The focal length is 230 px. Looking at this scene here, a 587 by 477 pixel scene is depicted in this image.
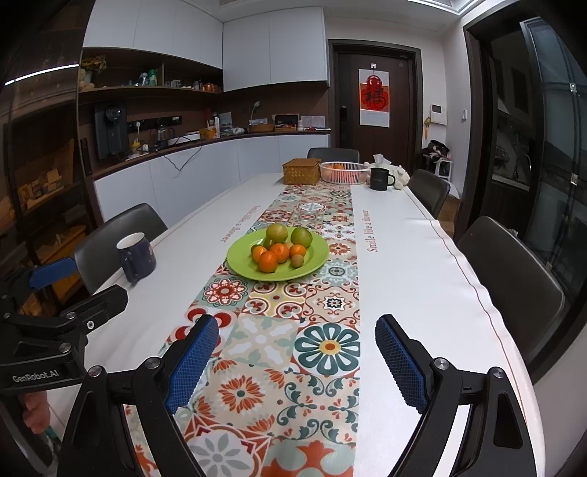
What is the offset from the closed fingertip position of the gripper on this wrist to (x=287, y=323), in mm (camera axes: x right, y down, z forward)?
(-15, 72, 208)

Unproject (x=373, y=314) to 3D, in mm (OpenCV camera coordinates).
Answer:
(123, 100, 343)

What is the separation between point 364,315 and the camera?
342 mm

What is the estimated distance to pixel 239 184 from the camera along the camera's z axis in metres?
1.117

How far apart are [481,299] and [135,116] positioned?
210.6 cm

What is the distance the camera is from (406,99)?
184.0cm

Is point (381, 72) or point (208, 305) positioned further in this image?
point (381, 72)

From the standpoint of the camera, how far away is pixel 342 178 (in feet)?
3.343

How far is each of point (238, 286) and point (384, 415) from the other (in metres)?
0.327

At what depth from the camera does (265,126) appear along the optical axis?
1975 millimetres

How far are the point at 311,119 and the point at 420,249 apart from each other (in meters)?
2.002

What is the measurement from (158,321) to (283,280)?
24.8 cm

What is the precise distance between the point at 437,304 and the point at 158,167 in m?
1.441

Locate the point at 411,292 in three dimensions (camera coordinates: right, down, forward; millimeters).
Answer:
(214, 74, 381)

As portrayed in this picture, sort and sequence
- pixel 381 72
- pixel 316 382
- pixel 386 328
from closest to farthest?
pixel 386 328 → pixel 316 382 → pixel 381 72

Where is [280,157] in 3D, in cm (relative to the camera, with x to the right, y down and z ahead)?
(-15.5, -91.2, 203.2)

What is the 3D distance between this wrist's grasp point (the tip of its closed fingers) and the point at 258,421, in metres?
0.176

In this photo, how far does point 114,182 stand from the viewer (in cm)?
80.8

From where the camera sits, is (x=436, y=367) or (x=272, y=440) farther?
(x=272, y=440)

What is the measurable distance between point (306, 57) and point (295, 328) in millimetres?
2177

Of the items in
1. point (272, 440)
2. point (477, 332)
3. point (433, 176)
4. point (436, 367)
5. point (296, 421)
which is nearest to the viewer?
point (436, 367)

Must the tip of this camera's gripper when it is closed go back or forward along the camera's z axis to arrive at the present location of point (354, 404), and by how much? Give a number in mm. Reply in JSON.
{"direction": "forward", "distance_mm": 87}

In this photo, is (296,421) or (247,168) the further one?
(247,168)

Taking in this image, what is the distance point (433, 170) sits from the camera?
183.0cm

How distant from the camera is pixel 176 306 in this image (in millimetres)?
364

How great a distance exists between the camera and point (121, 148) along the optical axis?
1.053 meters

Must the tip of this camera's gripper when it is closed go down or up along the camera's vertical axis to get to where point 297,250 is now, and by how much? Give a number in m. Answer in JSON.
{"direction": "up", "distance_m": 0.042}
